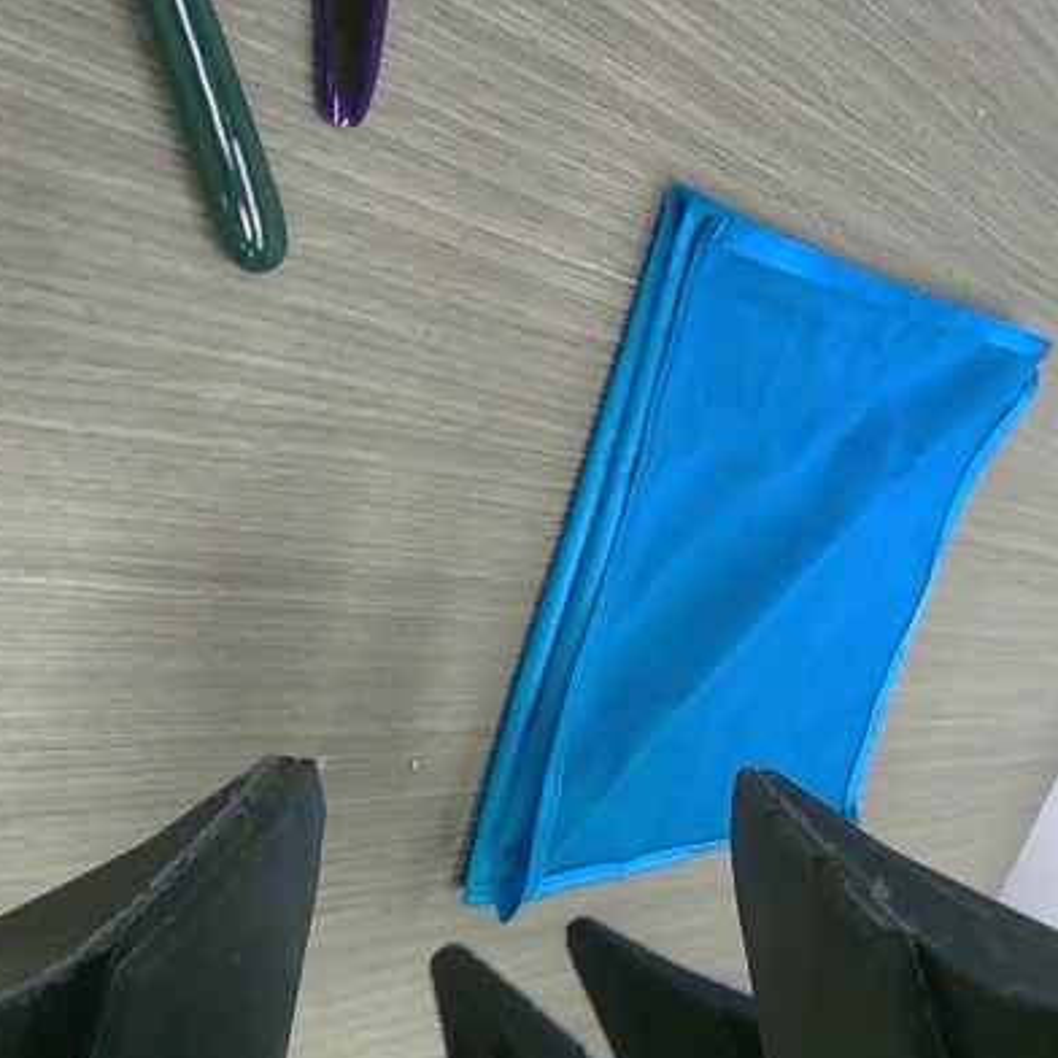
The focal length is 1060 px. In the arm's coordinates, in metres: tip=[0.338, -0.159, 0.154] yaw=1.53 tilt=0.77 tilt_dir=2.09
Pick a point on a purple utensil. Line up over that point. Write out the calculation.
Purple utensil: at (354, 76)
Going straight down, the gripper lands at: (135, 505)
Error right in the image ≈ 0.062 m
Error up in the image ≈ 0.087 m
Image right, in the arm's axes = (cos(yaw), sin(yaw)) = (cos(1.53), sin(1.53)) = (0.041, 0.999)
Image up, in the arm's axes = (-sin(yaw), cos(yaw)) = (-0.999, 0.041)
Move = error right · image right + error up · image up = 0.062 · (0.041, 0.999) + 0.087 · (-0.999, 0.041) = (-0.084, 0.066) m
Goal = tip + move = (0.338, -0.159) + (-0.084, 0.066) = (0.254, -0.093) m
Length of the move = √((-0.084)² + 0.066²) = 0.107 m
Lined up before the move (within 0.02 m)? 0.107 ≥ 0.02, so no
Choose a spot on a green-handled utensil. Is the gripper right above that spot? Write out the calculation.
Green-handled utensil: at (222, 138)
Going straight down, the gripper lands at: (135, 505)
Error right in the image ≈ 0.027 m
Error up in the image ≈ 0.076 m
Image right, in the arm's axes = (cos(yaw), sin(yaw)) = (cos(1.53), sin(1.53)) = (0.041, 0.999)
Image up, in the arm's axes = (-sin(yaw), cos(yaw)) = (-0.999, 0.041)
Move = error right · image right + error up · image up = 0.027 · (0.041, 0.999) + 0.076 · (-0.999, 0.041) = (-0.075, 0.030) m
Goal = tip + move = (0.338, -0.159) + (-0.075, 0.030) = (0.263, -0.129) m
Length of the move = √((-0.075)² + 0.030²) = 0.081 m
Lined up (within 0.02 m)? 0.081 ≥ 0.02, so no
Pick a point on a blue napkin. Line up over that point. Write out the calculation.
Blue napkin: at (808, 414)
Going straight down, the gripper lands at: (135, 505)
Error right in the image ≈ 0.241 m
Error up in the image ≈ -0.021 m, ignoring height (the point only appears above the landing spot because of the viewpoint)
Image right, in the arm's axes = (cos(yaw), sin(yaw)) = (cos(1.53), sin(1.53)) = (0.041, 0.999)
Image up, in the arm's axes = (-sin(yaw), cos(yaw)) = (-0.999, 0.041)
Move = error right · image right + error up · image up = 0.241 · (0.041, 0.999) + (-0.021) · (-0.999, 0.041) = (0.031, 0.240) m
Goal = tip + move = (0.338, -0.159) + (0.031, 0.240) = (0.369, 0.081) m
Length of the move = √(0.031² + 0.240²) = 0.242 m
Lined up before the move (within 0.02 m)? 0.242 ≥ 0.02, so no
